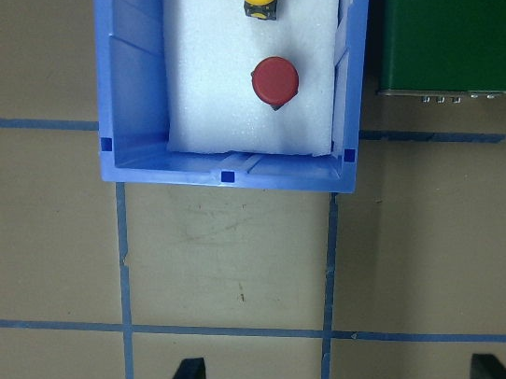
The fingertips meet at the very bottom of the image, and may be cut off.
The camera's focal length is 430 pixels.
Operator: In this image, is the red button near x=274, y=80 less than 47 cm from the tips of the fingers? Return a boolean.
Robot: true
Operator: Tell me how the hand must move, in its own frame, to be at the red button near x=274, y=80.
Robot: left by 3.5 cm, up by 14.2 cm, forward by 20.9 cm
